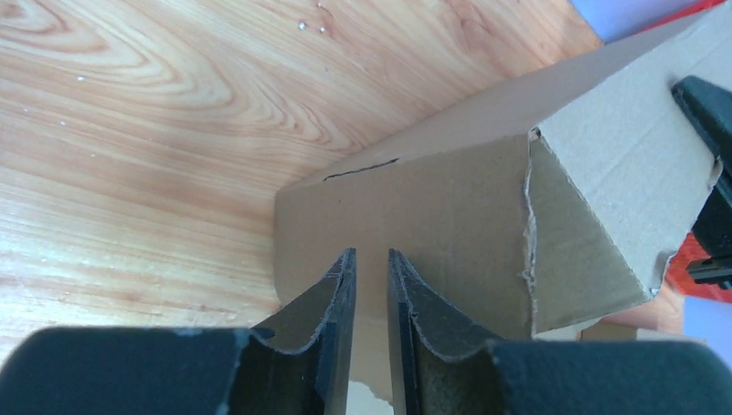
Judge whether the surface at (502, 311) lies more than 20 centimetres away from the camera. (yes/no)
no

Which one's nearer, the surface at (491, 23) or the surface at (361, 147)?
the surface at (361, 147)

ok so the surface at (632, 84) and the surface at (277, 233), which one is further away from the camera in this shot
The surface at (277, 233) is further.

Estimate how far from the lens the surface at (694, 207) is.
About 13.6 centimetres from the camera.

Does the surface at (435, 69) fall at a range of less than 48 centimetres from the camera? (yes/no)
yes

Tell me how far it is between the surface at (491, 23) and the surface at (632, 84).
It's about 29.7 centimetres.

